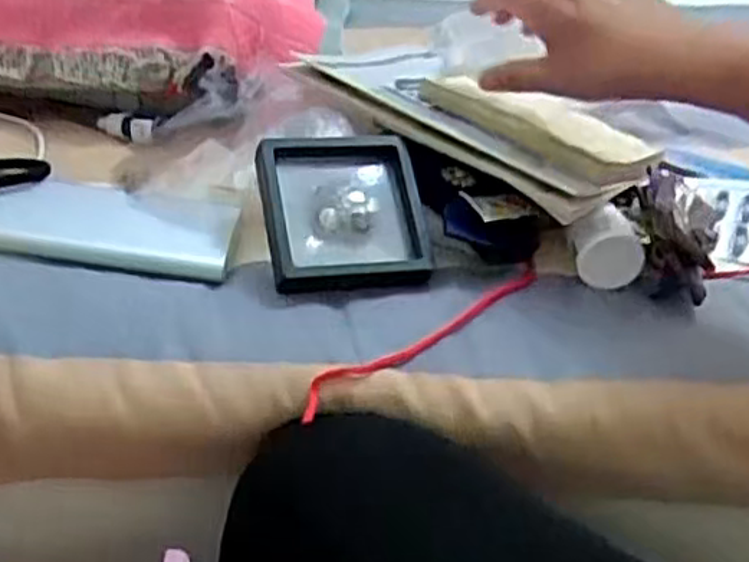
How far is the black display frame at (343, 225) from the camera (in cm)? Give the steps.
Endpoints: (263, 215), (424, 215)
Real size ≈ 9.3 cm
Size in pixels = 424 - 263 = 161 px
Focal length ≈ 880 px
Distance from the camera = focal length * real size / size in pixels = 880 * 9.3 / 161 = 50.8 cm
